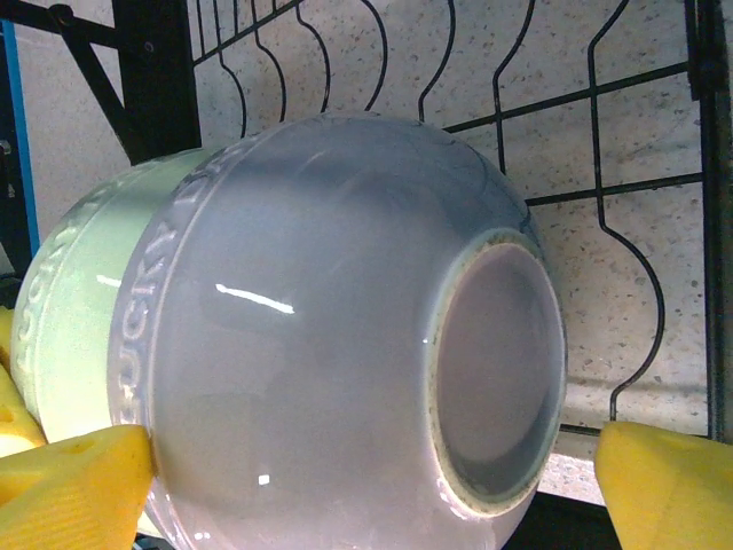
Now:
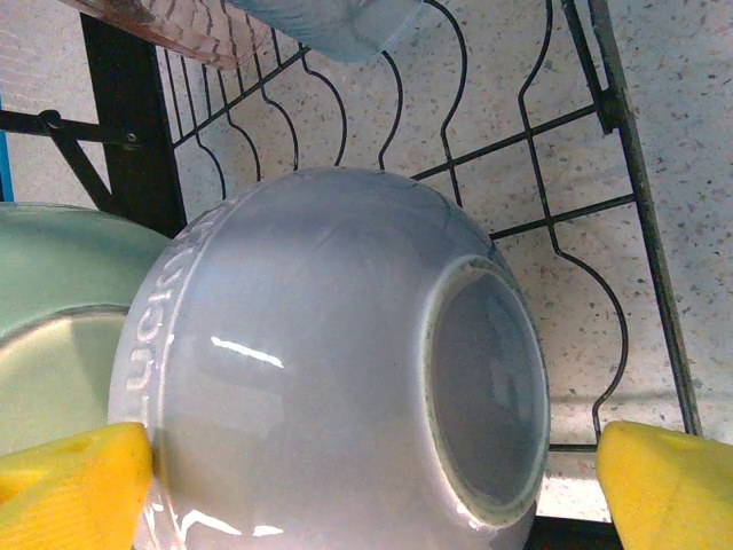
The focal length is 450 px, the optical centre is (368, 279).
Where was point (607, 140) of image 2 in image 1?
[690, 107]
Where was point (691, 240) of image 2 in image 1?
out of view
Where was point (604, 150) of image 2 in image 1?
[683, 119]
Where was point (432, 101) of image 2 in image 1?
[488, 39]
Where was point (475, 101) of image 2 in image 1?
[538, 46]
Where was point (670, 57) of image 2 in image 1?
out of view
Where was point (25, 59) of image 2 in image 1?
out of view
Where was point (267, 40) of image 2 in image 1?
out of view
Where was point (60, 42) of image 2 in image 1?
out of view
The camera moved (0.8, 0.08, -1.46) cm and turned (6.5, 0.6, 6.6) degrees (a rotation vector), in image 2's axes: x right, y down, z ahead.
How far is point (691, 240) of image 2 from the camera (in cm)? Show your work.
Match in image 1: out of view, so can't triangulate
Estimated depth ≈ 17.0 cm
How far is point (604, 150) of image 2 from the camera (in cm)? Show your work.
Match in image 1: (683, 119)
Lens distortion: small
Without the rotation = (683, 119) rotated by (-6.5, -0.6, -6.6) degrees = (648, 142)
Shift in x = 648 - 604 = 44 px
Pixels from centre = 648 - 368 = 280 px
Depth = (focal length × move right - pixels from centre × move ahead) / shift = (450 × 0.8 - 280 × (-1.46)) / 44 = (360 - (-408.8)) / 44 = 768.8 / 44 = 17.5 cm
